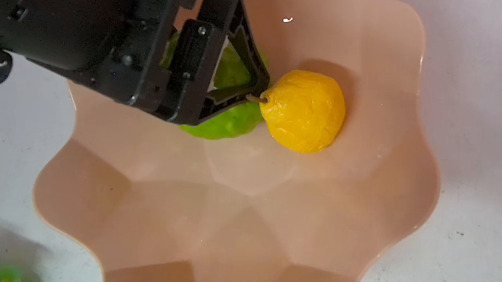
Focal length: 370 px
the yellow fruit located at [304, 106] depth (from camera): 23 cm
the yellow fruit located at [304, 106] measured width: 5 cm
